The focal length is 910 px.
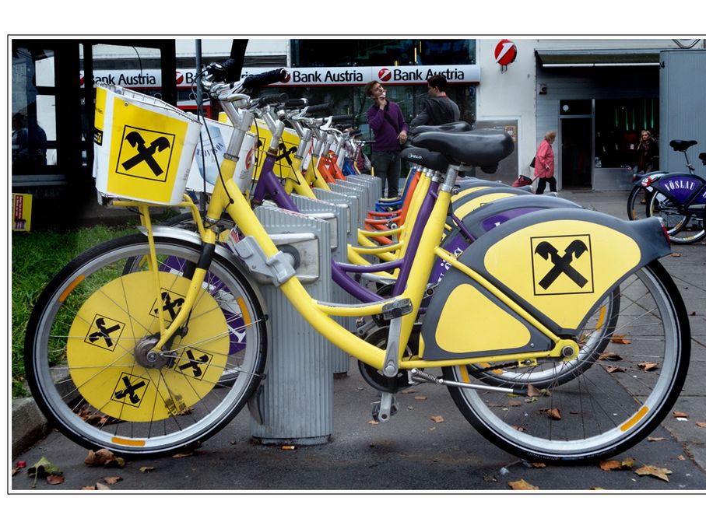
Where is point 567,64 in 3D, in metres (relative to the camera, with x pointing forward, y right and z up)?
(22.14, 5.24, 4.87)

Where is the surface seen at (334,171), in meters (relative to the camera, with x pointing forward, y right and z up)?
(8.38, -0.17, 0.86)

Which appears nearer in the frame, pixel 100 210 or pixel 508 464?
pixel 508 464

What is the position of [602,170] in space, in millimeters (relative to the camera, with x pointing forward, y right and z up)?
(23375, 6423, 2419)

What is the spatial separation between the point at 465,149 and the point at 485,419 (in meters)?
1.03

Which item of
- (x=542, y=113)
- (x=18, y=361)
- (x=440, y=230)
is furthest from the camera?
(x=542, y=113)

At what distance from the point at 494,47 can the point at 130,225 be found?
64.2 ft

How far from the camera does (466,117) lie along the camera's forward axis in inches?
906

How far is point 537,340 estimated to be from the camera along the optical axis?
339cm

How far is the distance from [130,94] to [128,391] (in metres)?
1.17

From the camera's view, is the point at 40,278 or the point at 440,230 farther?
the point at 40,278

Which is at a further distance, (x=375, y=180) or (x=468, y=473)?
(x=375, y=180)

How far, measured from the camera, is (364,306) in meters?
3.53

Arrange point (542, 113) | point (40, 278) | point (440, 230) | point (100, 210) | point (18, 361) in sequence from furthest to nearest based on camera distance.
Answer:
point (542, 113), point (100, 210), point (40, 278), point (18, 361), point (440, 230)

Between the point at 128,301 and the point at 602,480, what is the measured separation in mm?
1952

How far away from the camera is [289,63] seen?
18764 mm

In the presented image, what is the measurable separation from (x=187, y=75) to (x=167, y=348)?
51.9ft

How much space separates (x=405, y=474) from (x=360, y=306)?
670mm

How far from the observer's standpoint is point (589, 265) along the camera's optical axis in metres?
3.38

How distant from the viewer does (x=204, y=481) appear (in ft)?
11.3

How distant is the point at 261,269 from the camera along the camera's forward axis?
3.59 meters

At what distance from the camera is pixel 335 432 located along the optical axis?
405 centimetres

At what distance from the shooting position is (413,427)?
13.5ft
